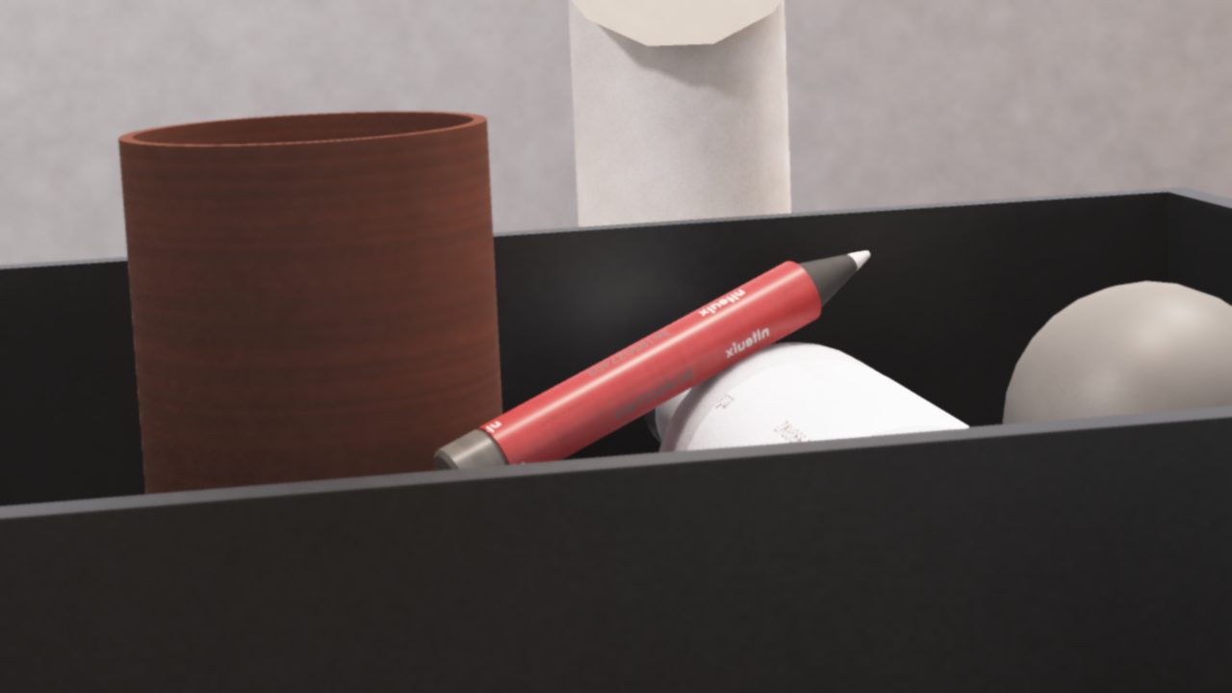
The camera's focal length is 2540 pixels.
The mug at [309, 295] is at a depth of 0.534 meters.
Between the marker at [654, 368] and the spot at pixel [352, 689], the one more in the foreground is the spot at pixel [352, 689].
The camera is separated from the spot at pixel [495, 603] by 0.390 meters.
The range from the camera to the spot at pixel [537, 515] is 0.389 meters.
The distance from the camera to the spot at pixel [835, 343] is 0.699 meters.
